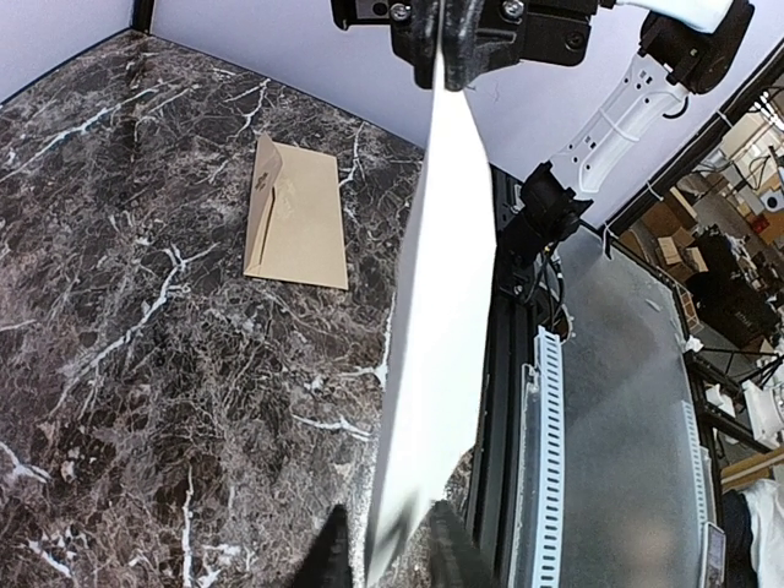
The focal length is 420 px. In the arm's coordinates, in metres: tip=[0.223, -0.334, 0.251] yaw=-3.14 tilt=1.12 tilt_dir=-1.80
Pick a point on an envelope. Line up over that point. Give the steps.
Envelope: at (295, 244)
Going straight down, the gripper lands at: (257, 547)
Offset right in the image ≈ -0.001 m
Offset up in the image ≈ 0.297 m
Image right, in the arm's axes = (cos(yaw), sin(yaw)) = (cos(-3.14), sin(-3.14)) = (-1.000, -0.002)
Image up, in the arm's axes = (-sin(yaw), cos(yaw)) = (0.002, -1.000)
Move = offset right × image right + offset up × image up = -0.001 × (-1.000, -0.002) + 0.297 × (0.002, -1.000) = (0.002, -0.297) m
Target = tip + move = (0.223, -0.334) + (0.002, -0.297) = (0.225, -0.631) m
Length of the move = √(0.002² + (-0.297)²) = 0.297 m
Lined up before moving (within 0.02 m)? 0.297 ≥ 0.02, so no
